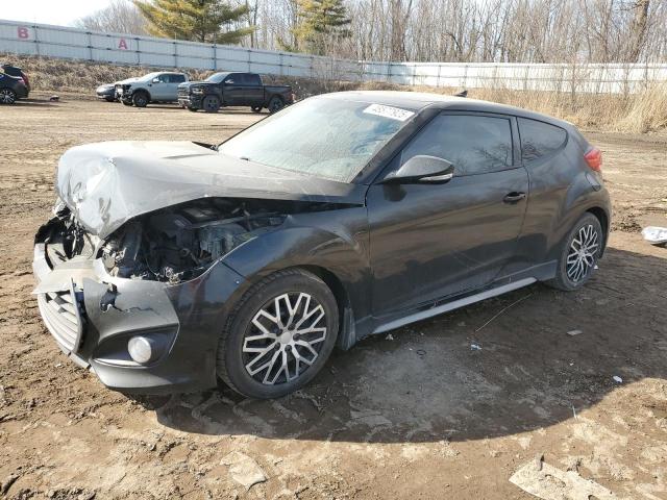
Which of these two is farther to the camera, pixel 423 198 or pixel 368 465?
pixel 423 198

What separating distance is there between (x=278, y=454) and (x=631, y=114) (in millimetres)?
22100

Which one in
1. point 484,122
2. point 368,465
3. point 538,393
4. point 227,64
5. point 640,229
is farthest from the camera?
point 227,64

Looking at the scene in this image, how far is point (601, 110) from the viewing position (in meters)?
22.1

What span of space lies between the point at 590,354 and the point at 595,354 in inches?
1.6

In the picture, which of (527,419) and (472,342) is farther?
(472,342)

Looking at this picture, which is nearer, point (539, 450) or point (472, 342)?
point (539, 450)

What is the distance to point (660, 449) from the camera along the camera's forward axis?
2.89 m

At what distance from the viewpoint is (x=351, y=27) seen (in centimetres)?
5691

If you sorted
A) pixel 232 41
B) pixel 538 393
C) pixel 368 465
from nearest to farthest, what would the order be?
pixel 368 465, pixel 538 393, pixel 232 41

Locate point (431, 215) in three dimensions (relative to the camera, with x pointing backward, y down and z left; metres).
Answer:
(-3.53, -0.23, -0.65)

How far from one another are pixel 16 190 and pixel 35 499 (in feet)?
20.7

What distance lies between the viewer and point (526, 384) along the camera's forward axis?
3.43m

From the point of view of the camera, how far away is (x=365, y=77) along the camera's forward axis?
43969 mm

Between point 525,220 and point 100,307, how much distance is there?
313cm

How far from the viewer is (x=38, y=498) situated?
2293 millimetres

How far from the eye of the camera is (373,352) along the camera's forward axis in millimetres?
3662

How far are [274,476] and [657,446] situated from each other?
6.80ft

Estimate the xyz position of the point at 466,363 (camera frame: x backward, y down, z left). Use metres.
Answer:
(-3.63, 0.76, -0.90)

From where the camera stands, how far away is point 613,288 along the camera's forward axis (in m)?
5.16

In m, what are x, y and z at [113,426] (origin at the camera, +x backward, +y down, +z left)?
(-2.79, 0.92, 1.15)

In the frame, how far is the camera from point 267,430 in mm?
2828

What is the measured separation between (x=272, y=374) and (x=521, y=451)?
1397 mm
